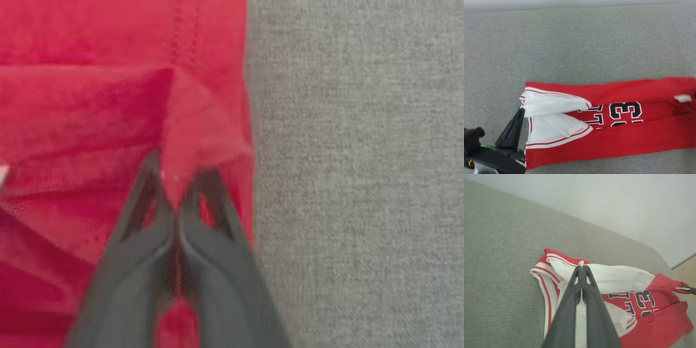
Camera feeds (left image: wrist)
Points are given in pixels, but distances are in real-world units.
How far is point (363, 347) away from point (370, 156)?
0.179 ft

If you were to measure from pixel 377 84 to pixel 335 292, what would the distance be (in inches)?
2.47

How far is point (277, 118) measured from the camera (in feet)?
0.49

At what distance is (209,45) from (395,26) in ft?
0.20

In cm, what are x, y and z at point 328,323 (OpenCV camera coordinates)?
(2.7, 4.2, 14.8)

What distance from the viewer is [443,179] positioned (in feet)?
0.51

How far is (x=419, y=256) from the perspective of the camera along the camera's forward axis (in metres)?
0.15

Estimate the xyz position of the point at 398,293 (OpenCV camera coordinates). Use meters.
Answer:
(0.048, 0.034, 0.151)

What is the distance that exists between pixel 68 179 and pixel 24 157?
13 mm

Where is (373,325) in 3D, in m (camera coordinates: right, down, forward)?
(0.040, 0.043, 0.150)

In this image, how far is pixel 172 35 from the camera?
0.14 m

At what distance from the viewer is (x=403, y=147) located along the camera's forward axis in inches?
6.11

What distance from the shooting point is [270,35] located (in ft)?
0.50

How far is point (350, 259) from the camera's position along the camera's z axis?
150mm

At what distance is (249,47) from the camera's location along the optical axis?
5.95 inches

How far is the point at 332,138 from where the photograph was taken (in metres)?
0.15
